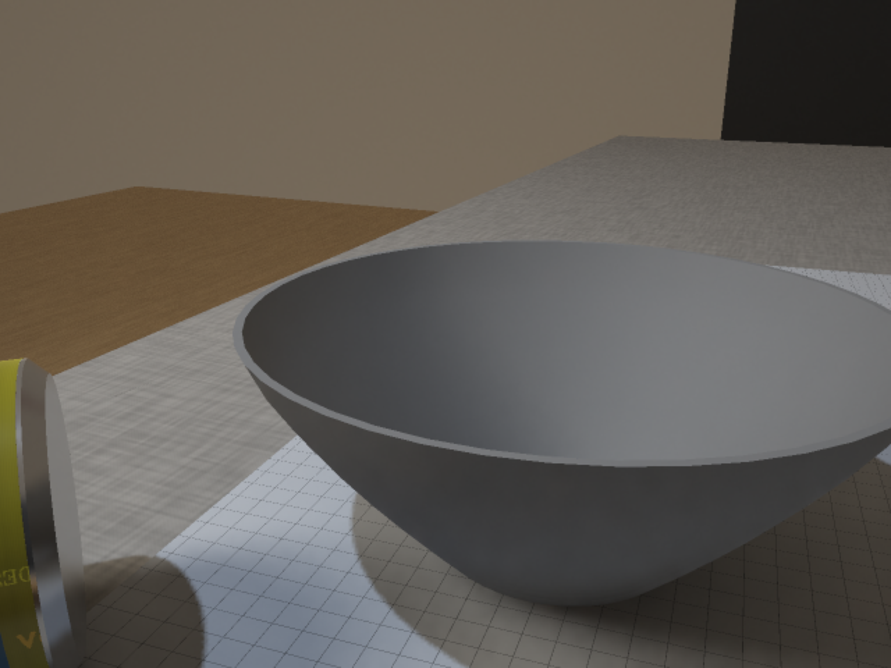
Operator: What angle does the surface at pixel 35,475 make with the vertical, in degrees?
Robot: 29°
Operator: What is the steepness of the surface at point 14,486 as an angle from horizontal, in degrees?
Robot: 52°
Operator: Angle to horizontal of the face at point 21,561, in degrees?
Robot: 76°
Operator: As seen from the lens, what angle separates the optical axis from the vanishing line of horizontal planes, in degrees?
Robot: 19°
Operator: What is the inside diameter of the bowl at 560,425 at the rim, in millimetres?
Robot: 179 millimeters
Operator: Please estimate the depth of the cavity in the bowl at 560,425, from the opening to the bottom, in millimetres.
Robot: 66 millimeters
